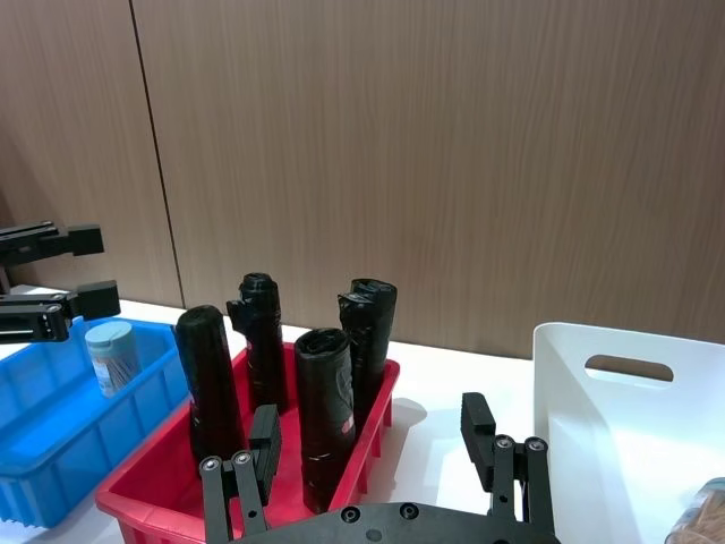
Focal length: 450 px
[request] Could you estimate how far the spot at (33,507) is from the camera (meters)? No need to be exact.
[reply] 0.36 m
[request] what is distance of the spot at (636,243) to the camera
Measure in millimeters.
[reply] 519 mm
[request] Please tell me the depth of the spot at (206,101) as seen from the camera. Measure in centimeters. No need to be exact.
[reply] 62 cm
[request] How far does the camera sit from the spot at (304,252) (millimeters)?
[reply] 657 mm
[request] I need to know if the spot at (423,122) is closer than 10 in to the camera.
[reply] no
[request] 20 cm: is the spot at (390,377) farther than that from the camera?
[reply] yes
